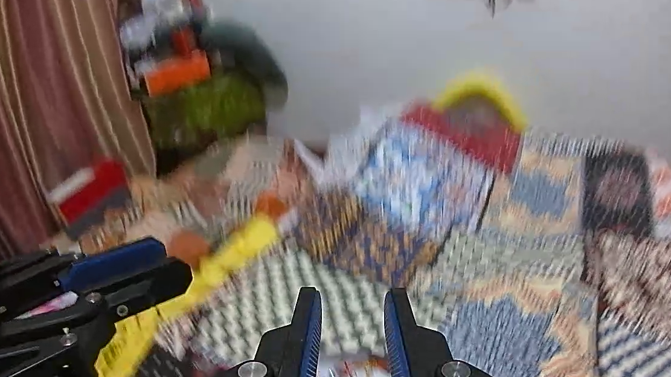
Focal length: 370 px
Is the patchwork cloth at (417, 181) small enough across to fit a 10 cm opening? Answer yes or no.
no
